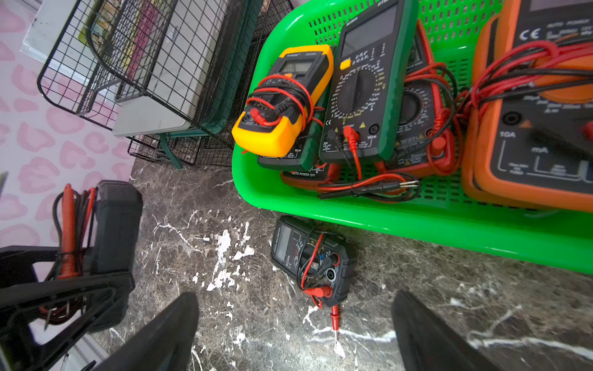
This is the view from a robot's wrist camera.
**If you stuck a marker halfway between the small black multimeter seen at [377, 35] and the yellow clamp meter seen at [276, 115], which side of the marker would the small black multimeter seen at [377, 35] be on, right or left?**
right

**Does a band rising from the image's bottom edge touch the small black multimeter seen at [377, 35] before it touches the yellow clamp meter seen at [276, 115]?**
no

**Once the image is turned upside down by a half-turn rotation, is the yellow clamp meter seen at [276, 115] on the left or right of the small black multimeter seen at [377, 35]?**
right

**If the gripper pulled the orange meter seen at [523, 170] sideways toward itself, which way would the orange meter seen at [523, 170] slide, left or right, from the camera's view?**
left

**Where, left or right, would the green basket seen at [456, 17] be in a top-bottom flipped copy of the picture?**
right

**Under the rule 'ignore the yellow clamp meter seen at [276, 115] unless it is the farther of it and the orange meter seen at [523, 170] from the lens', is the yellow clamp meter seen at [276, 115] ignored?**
no

